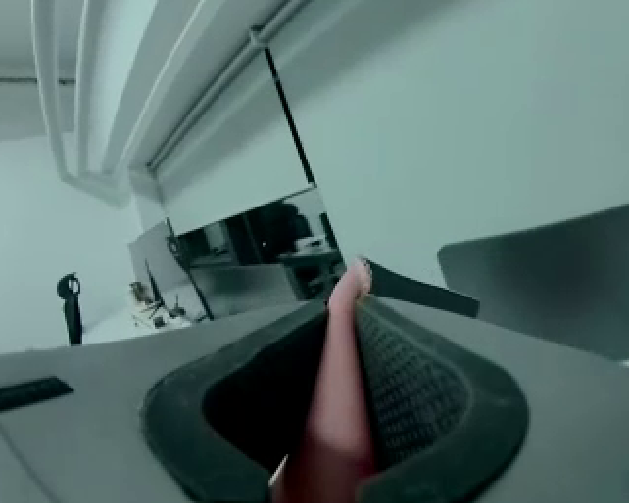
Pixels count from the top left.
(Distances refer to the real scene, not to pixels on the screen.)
Measured point to point, pixel x=204, y=257 and pixel x=459, y=271 are 2.12 meters apart.
The distance separating pixel x=89, y=316 and pixel x=373, y=85 is roughly 3.03 meters.
The depth at pixel x=314, y=18 is 0.71 meters.
The distance from the camera to pixel x=204, y=257 is 2.28 meters.
